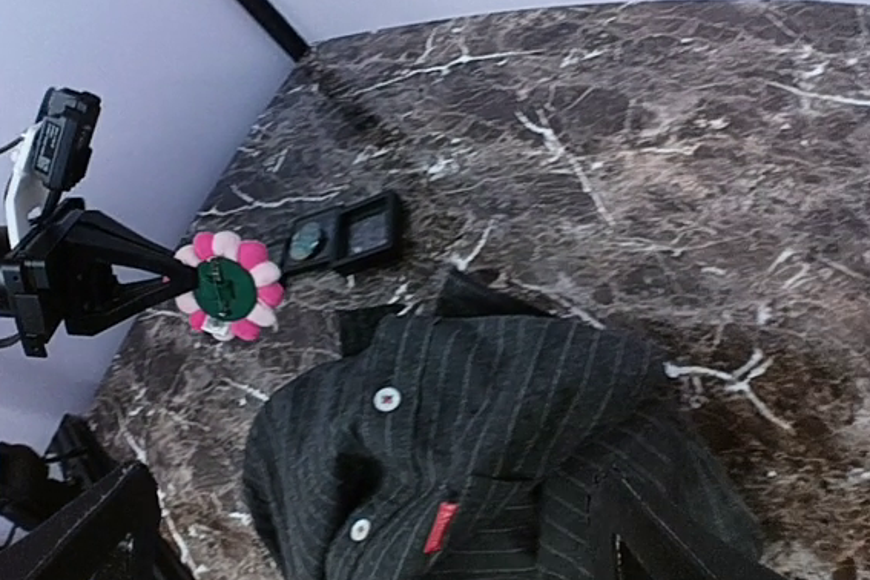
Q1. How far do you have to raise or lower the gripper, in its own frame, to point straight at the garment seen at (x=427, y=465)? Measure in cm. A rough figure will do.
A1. down by 10

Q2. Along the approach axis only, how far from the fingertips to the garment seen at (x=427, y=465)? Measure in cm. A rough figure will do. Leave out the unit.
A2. 9

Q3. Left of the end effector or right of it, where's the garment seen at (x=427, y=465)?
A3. right

